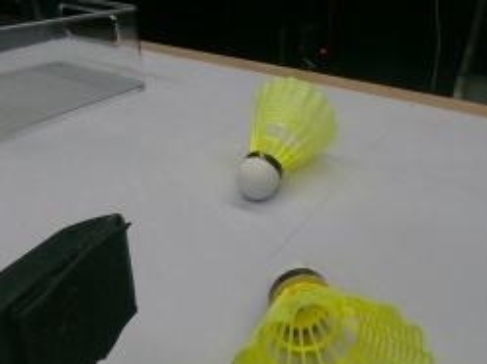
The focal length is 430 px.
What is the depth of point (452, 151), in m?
0.345
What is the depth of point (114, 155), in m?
0.317
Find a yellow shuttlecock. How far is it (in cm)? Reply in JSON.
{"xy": [294, 116], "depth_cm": 28.0}
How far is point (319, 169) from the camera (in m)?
0.311
